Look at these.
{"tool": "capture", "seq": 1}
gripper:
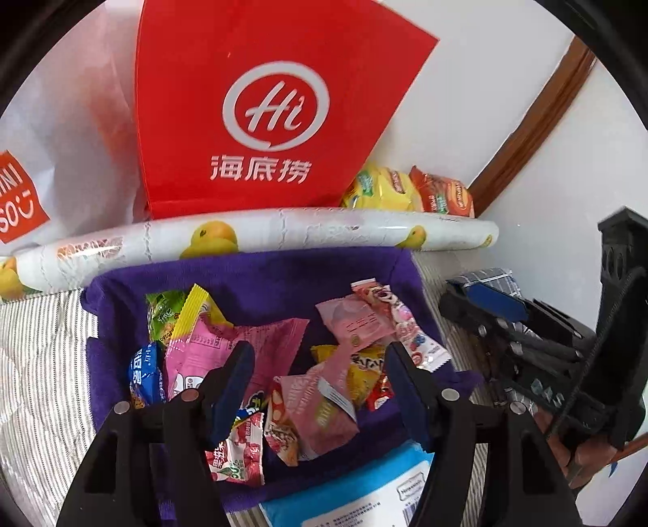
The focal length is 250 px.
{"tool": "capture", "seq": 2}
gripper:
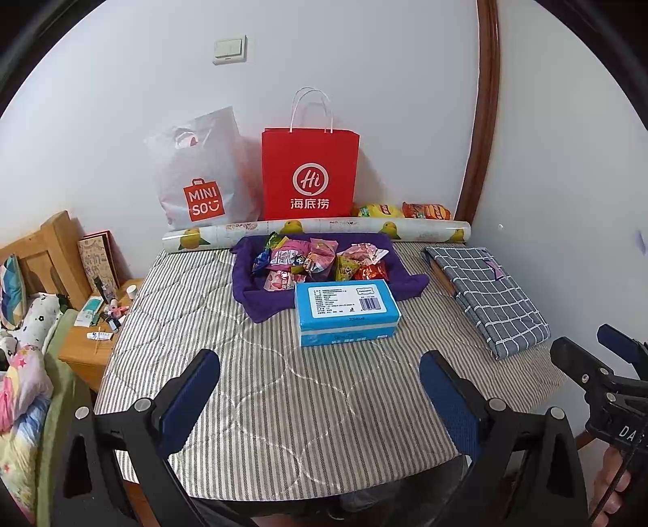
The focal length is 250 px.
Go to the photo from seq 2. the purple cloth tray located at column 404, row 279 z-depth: 18.7 inches
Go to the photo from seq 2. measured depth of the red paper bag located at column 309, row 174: 21.5 inches
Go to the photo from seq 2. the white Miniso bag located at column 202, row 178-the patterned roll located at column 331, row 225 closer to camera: the white Miniso bag
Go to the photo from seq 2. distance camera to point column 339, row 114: 22.3 inches
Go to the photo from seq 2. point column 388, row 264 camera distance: 21.1 inches
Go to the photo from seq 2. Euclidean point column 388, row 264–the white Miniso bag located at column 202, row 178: 18.1 inches
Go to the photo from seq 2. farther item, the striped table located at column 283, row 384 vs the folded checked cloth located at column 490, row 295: the folded checked cloth
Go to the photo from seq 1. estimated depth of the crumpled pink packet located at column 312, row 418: 5.2 inches
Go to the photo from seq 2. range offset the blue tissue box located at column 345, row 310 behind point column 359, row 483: 5.7 inches
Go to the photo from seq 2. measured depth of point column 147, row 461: 1.6 inches
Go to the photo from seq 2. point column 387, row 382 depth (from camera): 13.2 inches
